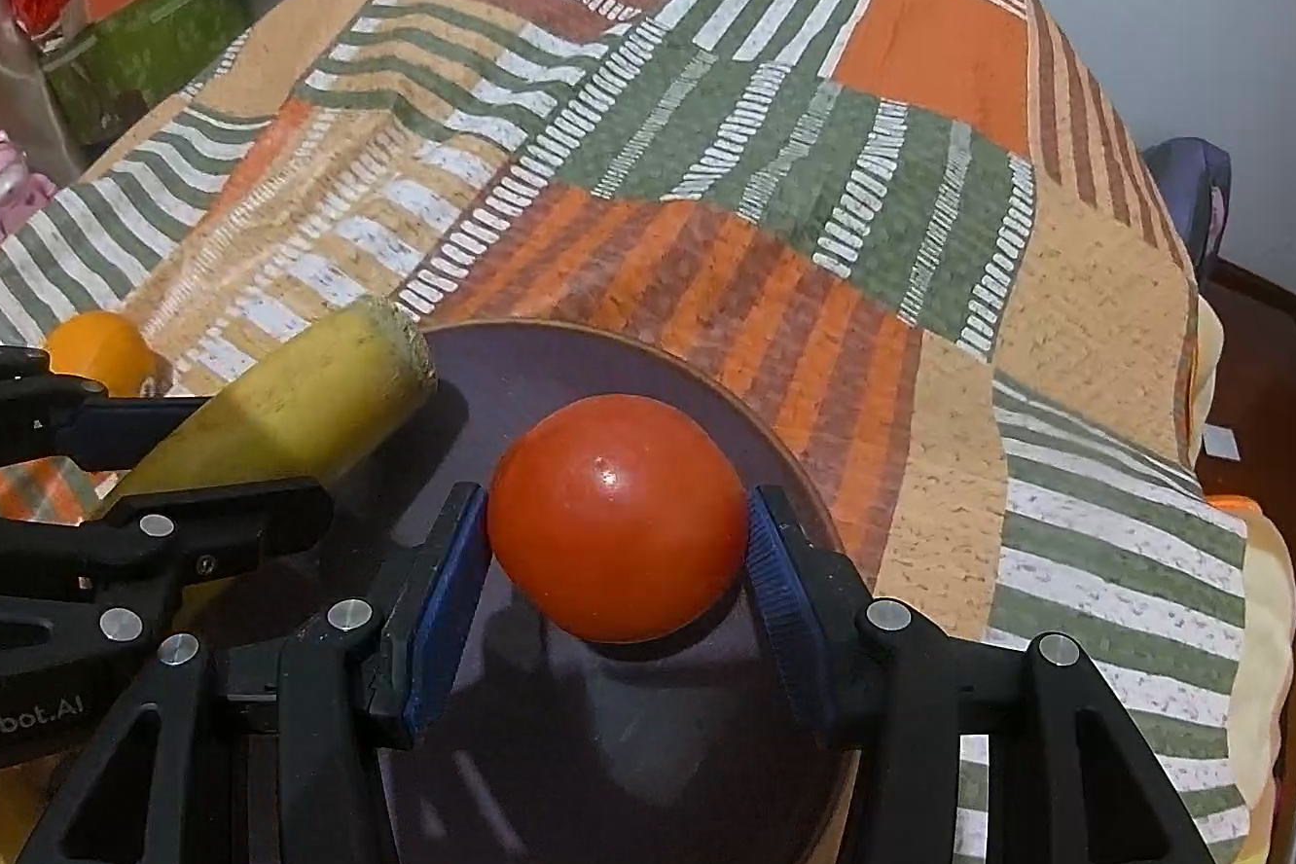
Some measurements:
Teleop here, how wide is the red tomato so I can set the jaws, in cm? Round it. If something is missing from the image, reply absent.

5cm

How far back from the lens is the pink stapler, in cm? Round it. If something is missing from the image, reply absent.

absent

